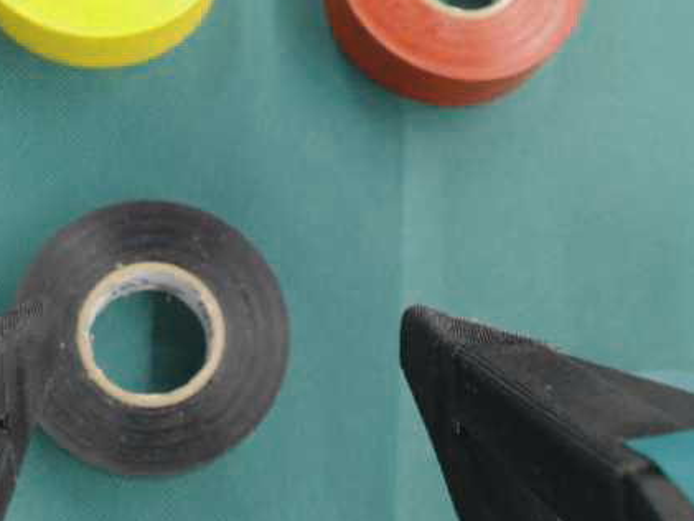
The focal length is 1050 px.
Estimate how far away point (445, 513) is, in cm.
27.2
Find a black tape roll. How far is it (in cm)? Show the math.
Position in the image: (134, 248)
Endpoints: (138, 203), (178, 473)
Span in pixels = √((178 − 138)² + (473 − 203)²) = 273 px
True span ≈ 6.8 cm
Depth = focal length × true span / span in pixels = 1050 × 6.8 / 273 = 26.2 cm
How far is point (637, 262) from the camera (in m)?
0.297
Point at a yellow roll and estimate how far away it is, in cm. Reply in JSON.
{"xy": [79, 14], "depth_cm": 27.7}
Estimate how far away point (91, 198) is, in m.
0.282
